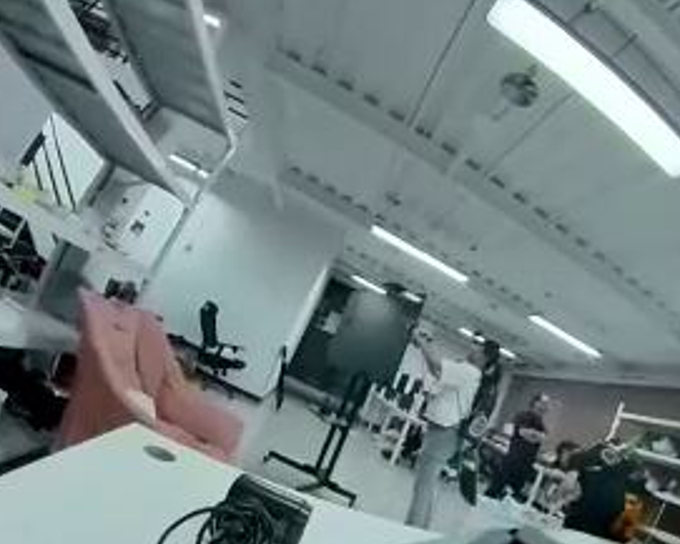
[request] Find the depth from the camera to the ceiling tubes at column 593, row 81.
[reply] Approximately 51.7 in.
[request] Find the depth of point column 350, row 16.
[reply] Approximately 94.5 in.
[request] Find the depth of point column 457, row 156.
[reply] Approximately 106.4 in.
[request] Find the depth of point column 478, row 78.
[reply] Approximately 87.1 in.
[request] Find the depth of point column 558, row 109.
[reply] Approximately 77.6 in.
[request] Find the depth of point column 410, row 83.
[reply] Approximately 103.4 in.
